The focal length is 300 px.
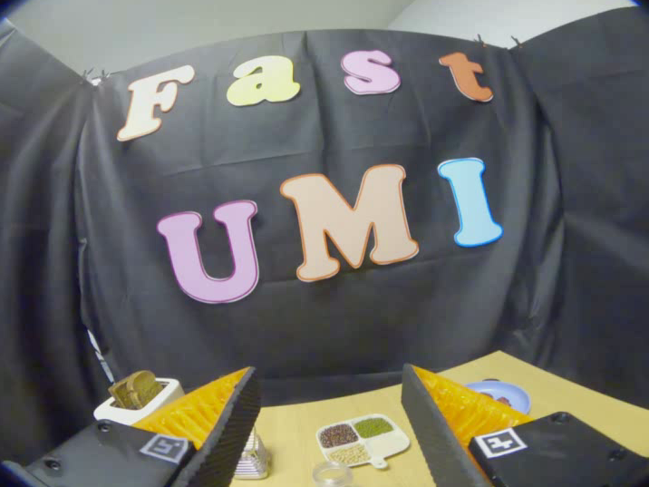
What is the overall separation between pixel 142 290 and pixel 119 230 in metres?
0.208

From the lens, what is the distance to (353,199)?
30.01 inches

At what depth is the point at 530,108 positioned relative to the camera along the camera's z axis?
0.771 meters

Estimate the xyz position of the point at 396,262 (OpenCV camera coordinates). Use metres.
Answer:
(0.188, 0.056, 0.758)

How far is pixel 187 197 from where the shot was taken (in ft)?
2.387

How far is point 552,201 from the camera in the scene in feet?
2.555

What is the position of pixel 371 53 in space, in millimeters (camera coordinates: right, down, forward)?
(142, -723, 785)

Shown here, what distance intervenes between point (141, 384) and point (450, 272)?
2.650 ft

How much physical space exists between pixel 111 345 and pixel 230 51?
1.138m

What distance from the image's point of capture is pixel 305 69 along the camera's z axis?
76.5 centimetres

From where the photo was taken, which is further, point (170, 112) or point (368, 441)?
point (170, 112)

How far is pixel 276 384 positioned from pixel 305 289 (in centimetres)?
31.8

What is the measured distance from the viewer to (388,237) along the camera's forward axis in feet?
2.488

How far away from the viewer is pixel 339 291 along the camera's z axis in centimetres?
74.4

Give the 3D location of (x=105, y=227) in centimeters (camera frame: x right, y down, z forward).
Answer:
(-64.2, -6.2, 69.9)

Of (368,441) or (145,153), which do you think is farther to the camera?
(145,153)

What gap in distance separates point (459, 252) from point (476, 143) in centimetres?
40.4

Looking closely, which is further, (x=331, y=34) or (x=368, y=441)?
(x=331, y=34)

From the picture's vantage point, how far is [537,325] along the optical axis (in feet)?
2.563

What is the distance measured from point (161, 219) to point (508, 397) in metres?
0.969

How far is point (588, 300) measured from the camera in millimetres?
685
